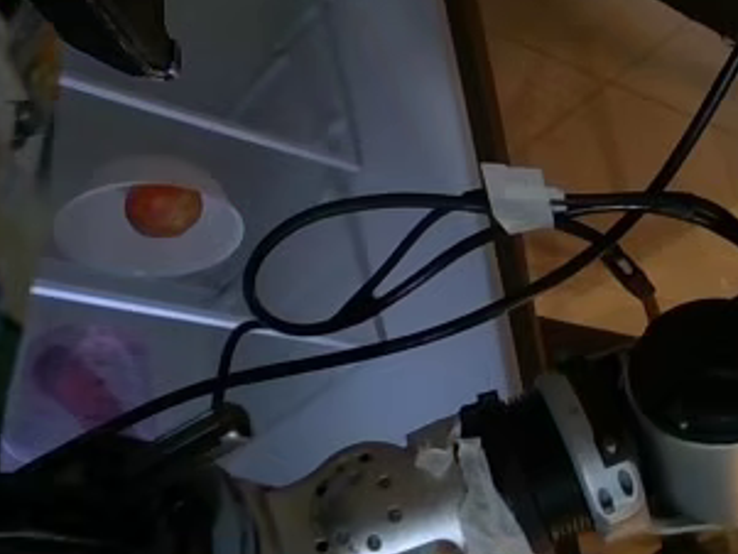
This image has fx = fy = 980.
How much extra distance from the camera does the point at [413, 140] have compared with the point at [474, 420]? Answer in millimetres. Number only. 419
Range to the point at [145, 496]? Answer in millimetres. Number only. 331
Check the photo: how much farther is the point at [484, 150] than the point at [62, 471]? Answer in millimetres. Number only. 453
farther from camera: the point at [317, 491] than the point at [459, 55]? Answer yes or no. no
